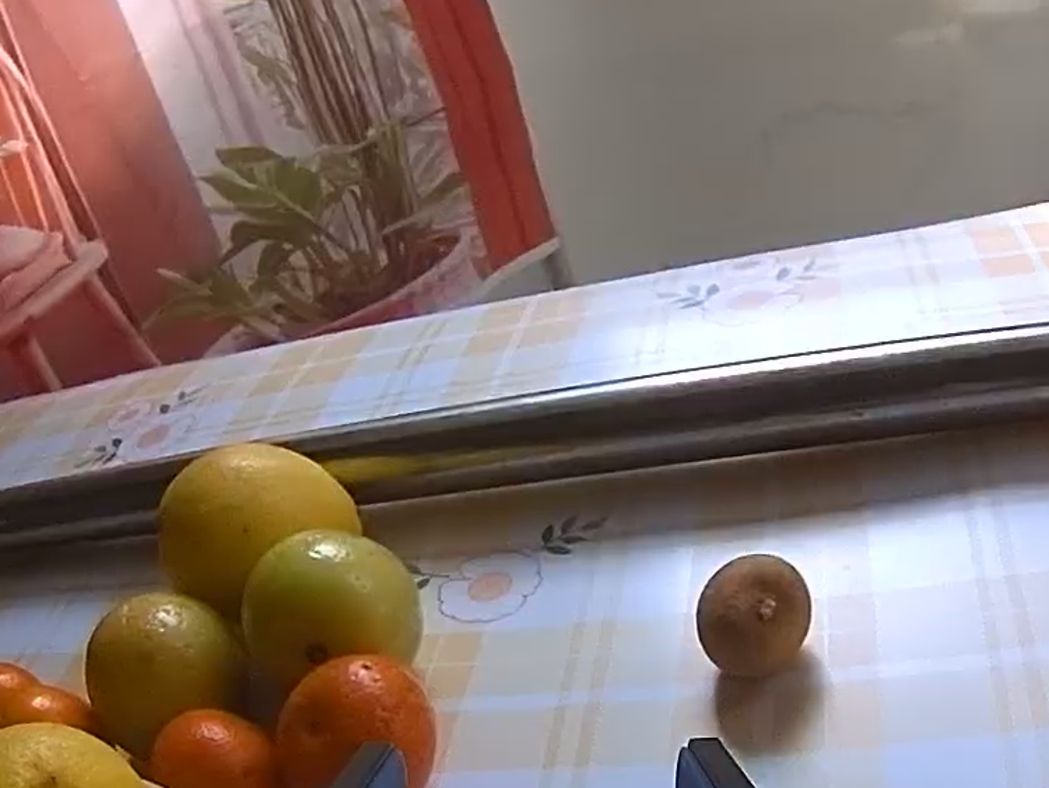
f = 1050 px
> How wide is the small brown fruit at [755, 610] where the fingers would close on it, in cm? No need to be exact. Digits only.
3
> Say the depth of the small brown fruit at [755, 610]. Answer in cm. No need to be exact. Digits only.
23
